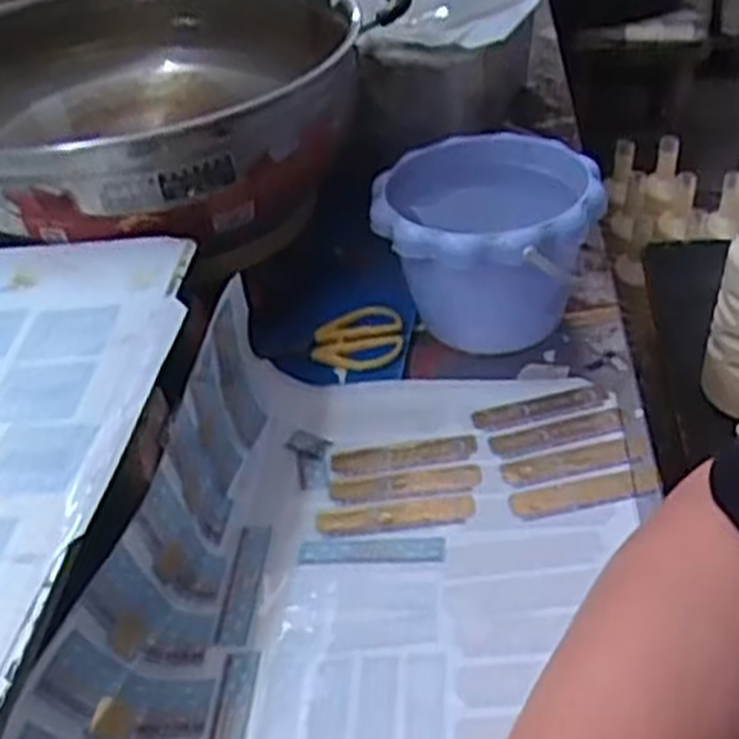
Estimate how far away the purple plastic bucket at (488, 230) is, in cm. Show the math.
Edges: (369, 211), (605, 211)
Actual size ≈ 17.1 cm
Apparent size = 605 - 369 = 236 px
Focal length ≈ 950 px
Depth = focal length × actual size / apparent size = 950 × 17.1 / 236 = 68.8 cm
